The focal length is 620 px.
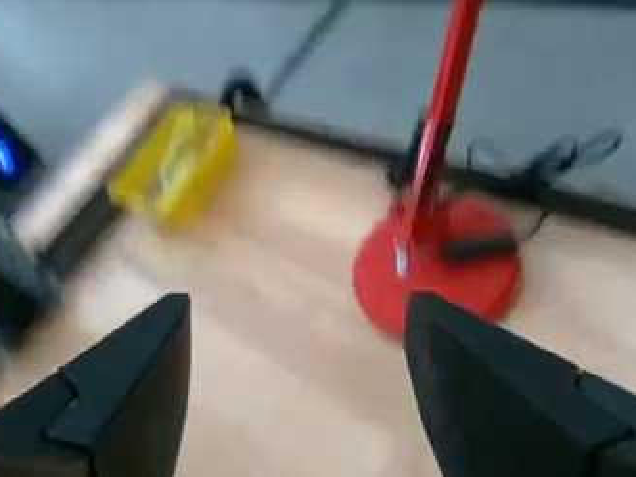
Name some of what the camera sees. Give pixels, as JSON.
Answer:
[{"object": "yellow tray", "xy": [173, 161]}]

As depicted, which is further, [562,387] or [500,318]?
[500,318]

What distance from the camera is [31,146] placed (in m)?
2.710

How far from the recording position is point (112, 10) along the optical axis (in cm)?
323.7

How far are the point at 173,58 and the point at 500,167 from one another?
2379mm

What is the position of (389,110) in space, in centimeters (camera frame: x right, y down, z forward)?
(22.2, -41.1, 200.6)

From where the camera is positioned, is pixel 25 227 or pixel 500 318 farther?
pixel 25 227

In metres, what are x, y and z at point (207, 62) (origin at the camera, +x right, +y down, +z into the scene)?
(-0.469, -0.747, 2.571)

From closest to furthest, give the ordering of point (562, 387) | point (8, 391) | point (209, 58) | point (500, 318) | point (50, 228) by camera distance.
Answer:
point (562, 387) < point (500, 318) < point (8, 391) < point (50, 228) < point (209, 58)

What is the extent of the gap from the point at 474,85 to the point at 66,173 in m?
1.385

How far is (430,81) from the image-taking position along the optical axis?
2017mm

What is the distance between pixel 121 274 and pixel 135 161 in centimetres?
15.3

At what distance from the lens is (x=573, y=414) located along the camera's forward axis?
6.9cm

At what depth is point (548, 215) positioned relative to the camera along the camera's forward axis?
0.580m

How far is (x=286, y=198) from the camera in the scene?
2.344 ft

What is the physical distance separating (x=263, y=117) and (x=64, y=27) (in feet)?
10.119

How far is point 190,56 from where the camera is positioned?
2657 mm

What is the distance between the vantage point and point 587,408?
0.070 metres
